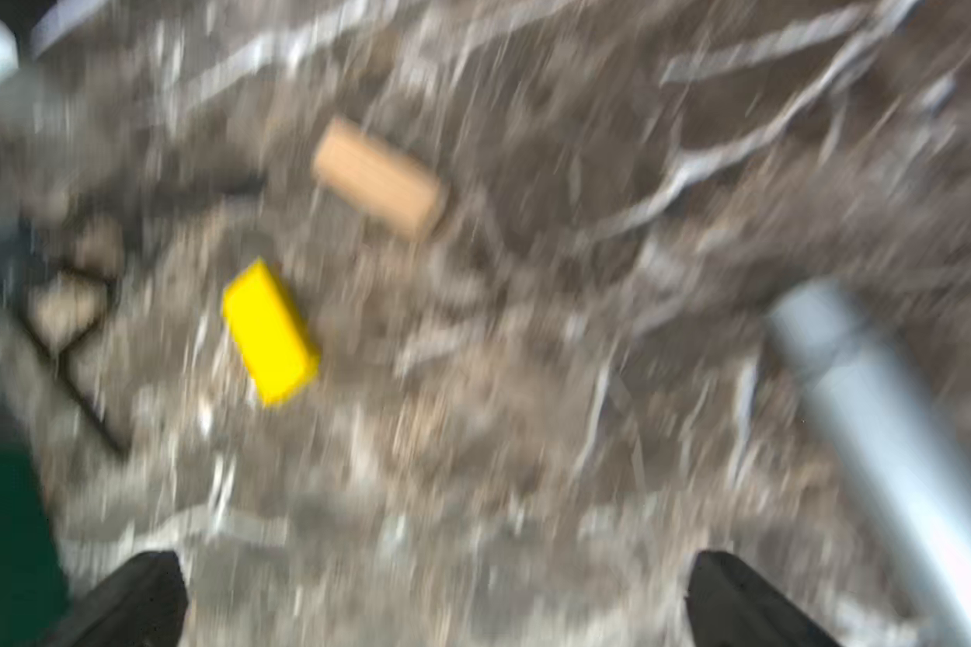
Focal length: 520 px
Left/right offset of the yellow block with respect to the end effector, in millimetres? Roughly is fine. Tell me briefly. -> From here, 73 mm to the left.
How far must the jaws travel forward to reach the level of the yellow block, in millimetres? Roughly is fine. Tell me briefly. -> Looks like 149 mm.
